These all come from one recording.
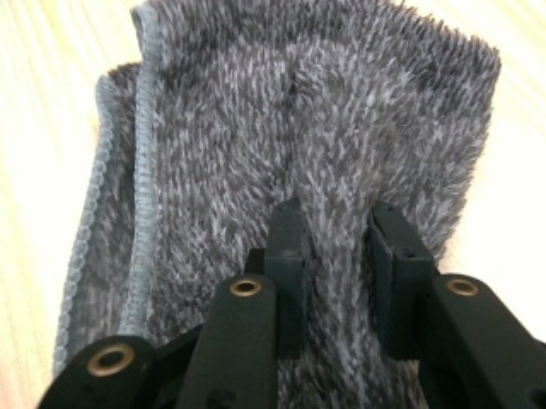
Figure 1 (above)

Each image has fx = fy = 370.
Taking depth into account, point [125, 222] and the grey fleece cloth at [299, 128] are 2 inches apart.
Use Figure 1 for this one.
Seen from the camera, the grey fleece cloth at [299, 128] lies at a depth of 5 inches.
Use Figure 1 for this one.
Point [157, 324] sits 4 inches from the camera.
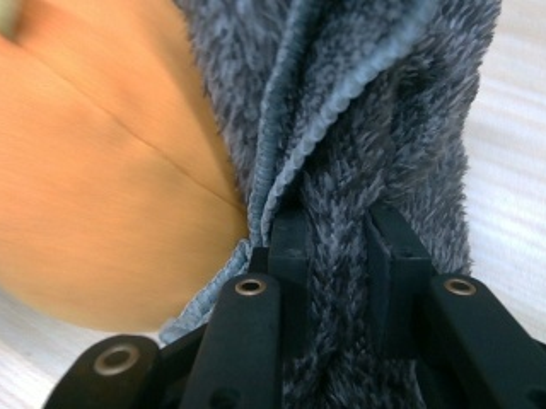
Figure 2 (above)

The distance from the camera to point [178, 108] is 4 inches.
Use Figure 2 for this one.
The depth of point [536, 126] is 7 inches.
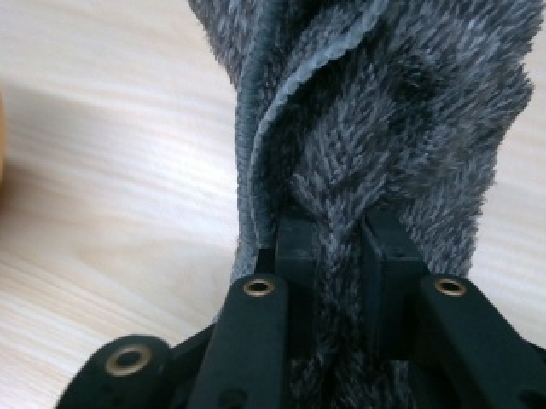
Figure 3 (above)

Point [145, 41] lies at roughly 12 inches from the camera.
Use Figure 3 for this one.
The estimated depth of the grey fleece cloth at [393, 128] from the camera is 4 inches.
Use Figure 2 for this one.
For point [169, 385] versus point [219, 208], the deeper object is point [219, 208].
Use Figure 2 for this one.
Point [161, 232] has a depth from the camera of 4 inches.
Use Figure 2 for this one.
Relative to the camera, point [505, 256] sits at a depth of 6 inches.
